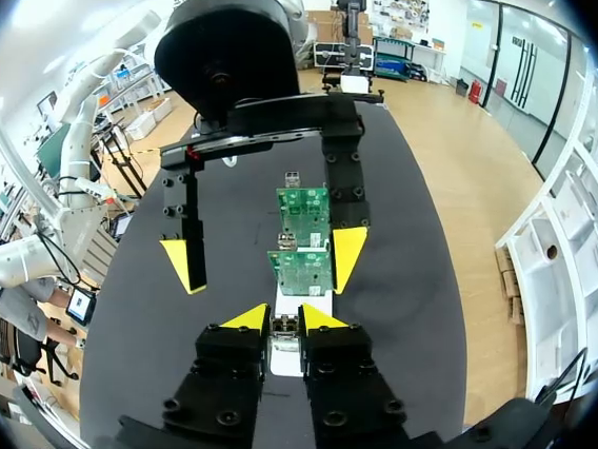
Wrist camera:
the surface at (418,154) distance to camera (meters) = 1.632
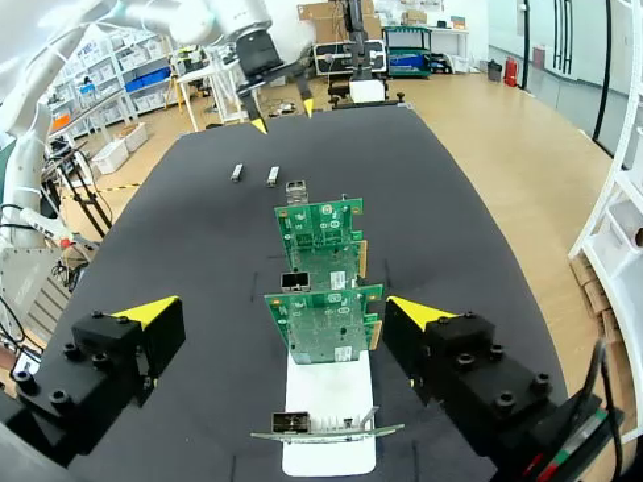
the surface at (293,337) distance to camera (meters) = 0.189
